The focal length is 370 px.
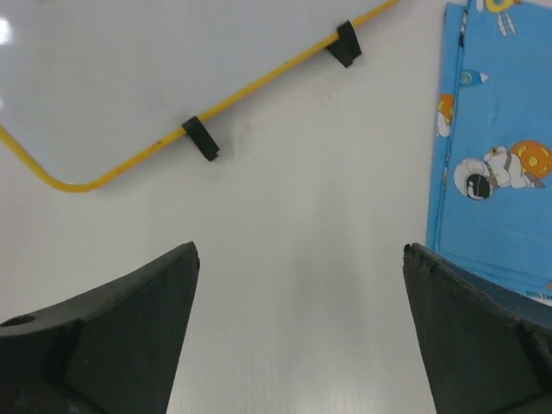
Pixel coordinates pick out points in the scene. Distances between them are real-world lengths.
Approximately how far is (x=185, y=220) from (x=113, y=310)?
20.5 centimetres

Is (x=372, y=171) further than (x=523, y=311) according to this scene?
Yes

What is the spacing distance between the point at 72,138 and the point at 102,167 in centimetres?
2.6

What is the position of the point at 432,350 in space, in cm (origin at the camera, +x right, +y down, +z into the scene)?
(4.9, 4.5, 11.2)

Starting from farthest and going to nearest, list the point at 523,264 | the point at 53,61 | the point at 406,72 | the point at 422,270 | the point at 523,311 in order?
the point at 406,72 → the point at 523,264 → the point at 53,61 → the point at 422,270 → the point at 523,311

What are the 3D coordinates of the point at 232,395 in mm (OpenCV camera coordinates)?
(-28, 123, 245)

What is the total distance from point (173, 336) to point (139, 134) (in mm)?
185

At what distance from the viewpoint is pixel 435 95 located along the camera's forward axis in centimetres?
32.4

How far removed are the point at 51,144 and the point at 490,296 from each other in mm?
261

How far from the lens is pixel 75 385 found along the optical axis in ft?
0.239

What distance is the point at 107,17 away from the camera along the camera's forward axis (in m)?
0.236

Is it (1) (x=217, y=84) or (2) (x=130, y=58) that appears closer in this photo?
(2) (x=130, y=58)

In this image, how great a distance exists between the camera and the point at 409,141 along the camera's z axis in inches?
12.13

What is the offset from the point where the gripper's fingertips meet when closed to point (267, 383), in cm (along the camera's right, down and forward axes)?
(-1.5, 10.0, 9.8)

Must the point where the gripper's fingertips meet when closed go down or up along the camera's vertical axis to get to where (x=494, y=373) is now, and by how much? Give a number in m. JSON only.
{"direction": "down", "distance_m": 0.018}

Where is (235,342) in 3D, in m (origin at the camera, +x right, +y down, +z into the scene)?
(-0.027, 0.093, 0.256)

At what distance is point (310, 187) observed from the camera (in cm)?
29.6

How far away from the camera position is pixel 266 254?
27.7 centimetres

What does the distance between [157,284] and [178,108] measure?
194 mm

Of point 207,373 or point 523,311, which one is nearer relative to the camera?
point 523,311

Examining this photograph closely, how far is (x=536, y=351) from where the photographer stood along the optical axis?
2.42 inches

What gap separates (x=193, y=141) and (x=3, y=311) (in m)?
0.175

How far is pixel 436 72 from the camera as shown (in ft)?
1.094

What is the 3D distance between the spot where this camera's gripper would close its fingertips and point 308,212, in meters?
0.140

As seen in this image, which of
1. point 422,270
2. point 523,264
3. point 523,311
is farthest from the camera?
point 523,264

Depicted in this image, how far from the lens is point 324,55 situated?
34.2cm

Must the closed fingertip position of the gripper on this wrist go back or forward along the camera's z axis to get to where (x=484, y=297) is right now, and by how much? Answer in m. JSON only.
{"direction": "back", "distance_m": 0.063}
